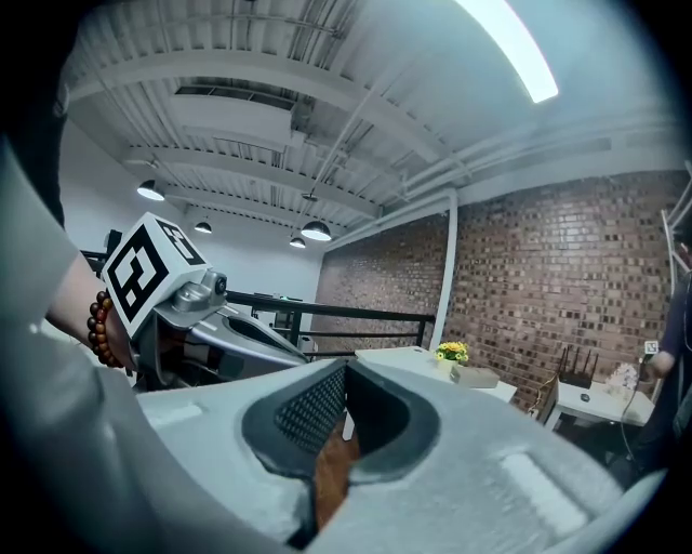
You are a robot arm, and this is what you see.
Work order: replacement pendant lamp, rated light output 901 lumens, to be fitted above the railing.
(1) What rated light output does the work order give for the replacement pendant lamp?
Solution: 901 lumens
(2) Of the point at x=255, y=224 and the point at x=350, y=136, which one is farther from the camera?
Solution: the point at x=255, y=224
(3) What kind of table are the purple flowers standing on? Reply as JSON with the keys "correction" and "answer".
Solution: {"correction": "The flowers are yellow, not purple.", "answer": "a white table"}
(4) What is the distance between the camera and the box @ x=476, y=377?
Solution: 0.6m
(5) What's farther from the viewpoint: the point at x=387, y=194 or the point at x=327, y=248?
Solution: the point at x=327, y=248
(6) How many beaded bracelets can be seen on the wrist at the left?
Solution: There is one beaded bracelet on that wrist.
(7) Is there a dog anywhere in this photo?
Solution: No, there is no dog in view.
